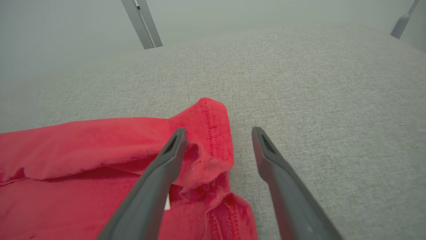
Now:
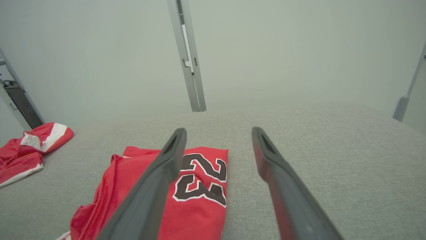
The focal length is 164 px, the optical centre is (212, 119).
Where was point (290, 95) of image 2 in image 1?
[269, 19]
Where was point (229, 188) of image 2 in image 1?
hidden
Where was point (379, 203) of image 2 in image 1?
[392, 189]
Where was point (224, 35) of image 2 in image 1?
out of view
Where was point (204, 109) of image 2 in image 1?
[161, 47]
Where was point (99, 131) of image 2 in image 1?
[0, 96]
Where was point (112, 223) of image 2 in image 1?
on the gripper
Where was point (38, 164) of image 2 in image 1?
out of view
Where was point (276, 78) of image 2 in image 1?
out of view
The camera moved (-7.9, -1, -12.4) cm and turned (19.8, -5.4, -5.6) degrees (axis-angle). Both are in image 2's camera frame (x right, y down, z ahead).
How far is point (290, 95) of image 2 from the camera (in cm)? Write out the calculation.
Same point in image 1: (269, 19)
Lens distortion: small
With the camera's turn undone = (269, 19) rotated by (-19.8, 5.4, 5.6) degrees = (285, 89)
Parallax in y = 89 - 95 = -6 px, too small to triangulate
Estimated depth: about 78.1 cm
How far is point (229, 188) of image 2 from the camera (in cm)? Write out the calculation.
Same point in image 1: hidden, so can't triangulate
Estimated depth: about 24.7 cm
